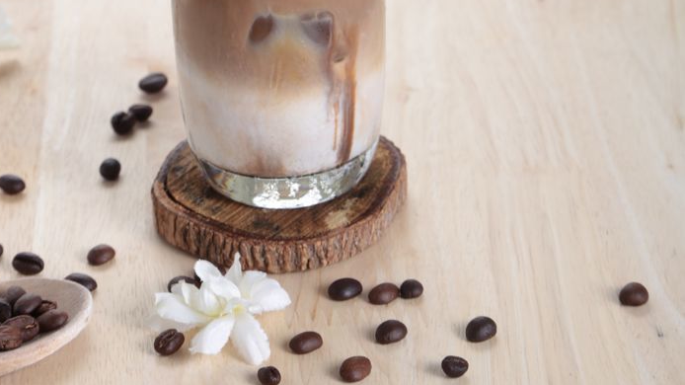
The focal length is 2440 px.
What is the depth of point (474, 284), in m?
0.842
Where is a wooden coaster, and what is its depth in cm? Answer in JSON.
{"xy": [275, 229], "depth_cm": 85.5}
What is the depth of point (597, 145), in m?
0.911
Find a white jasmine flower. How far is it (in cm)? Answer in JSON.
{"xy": [224, 308], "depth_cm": 82.2}
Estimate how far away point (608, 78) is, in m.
0.950
